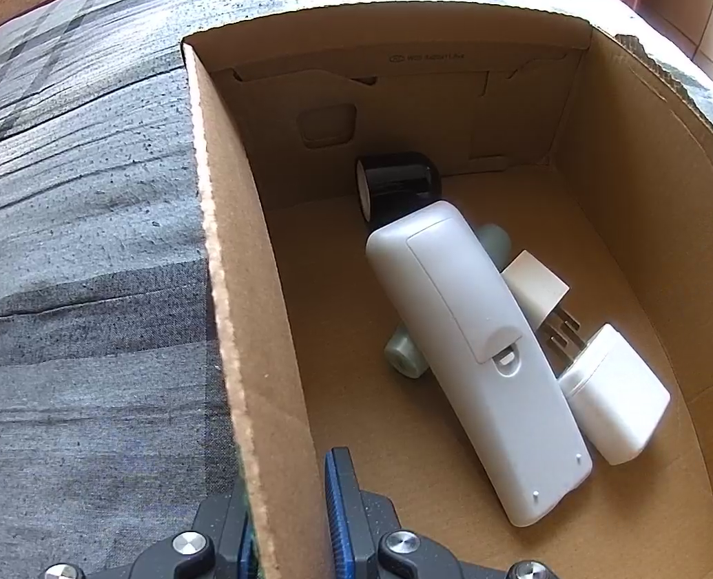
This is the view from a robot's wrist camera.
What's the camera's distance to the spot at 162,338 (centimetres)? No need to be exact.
19 centimetres

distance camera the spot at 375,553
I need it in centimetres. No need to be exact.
7 centimetres

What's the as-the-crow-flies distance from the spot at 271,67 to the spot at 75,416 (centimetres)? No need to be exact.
19 centimetres

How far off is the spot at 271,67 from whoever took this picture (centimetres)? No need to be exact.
17 centimetres

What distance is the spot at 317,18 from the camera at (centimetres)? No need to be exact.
15 centimetres

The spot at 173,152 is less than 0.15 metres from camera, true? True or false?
false

